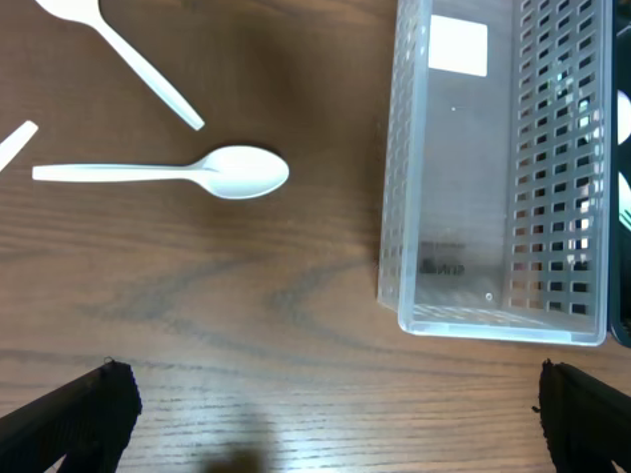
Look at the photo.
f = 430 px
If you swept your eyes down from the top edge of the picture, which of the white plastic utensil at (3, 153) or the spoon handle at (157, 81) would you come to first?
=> the spoon handle
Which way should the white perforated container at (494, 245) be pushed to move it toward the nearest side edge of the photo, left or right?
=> right
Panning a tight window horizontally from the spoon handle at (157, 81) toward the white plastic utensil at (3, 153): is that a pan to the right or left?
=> left
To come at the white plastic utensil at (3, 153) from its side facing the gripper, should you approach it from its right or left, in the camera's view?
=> right
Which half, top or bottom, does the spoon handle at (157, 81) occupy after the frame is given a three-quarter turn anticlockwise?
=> top
